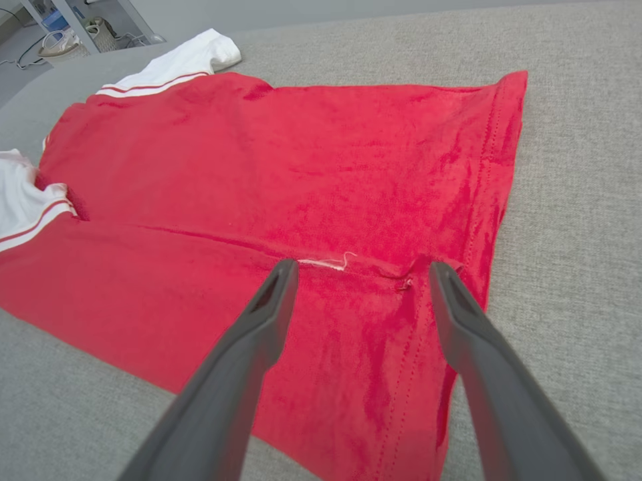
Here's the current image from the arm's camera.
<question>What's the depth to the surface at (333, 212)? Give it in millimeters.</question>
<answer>198 mm</answer>
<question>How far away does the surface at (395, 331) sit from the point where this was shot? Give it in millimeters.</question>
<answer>151 mm</answer>
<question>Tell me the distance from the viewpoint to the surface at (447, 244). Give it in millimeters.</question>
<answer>164 mm</answer>
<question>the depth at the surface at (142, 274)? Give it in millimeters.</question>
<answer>226 mm</answer>
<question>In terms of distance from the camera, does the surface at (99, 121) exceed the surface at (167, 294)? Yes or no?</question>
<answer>Yes</answer>
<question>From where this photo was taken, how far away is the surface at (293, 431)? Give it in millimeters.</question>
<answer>151 mm</answer>
